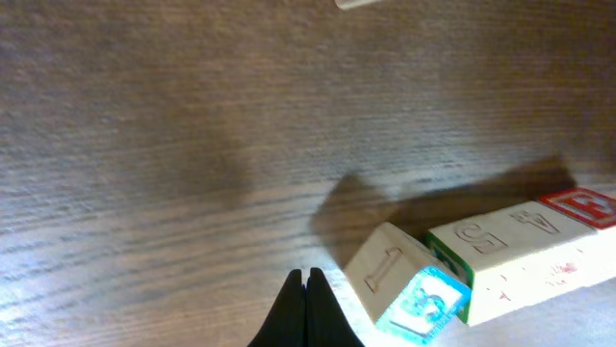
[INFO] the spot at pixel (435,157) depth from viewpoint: 127 mm.
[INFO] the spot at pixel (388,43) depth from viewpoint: 105 mm.
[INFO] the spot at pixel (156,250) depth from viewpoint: 108 mm.
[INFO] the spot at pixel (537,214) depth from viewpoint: 141 mm.
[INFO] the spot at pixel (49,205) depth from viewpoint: 94 mm.
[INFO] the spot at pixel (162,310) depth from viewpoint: 117 mm.
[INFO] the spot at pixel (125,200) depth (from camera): 100 mm.
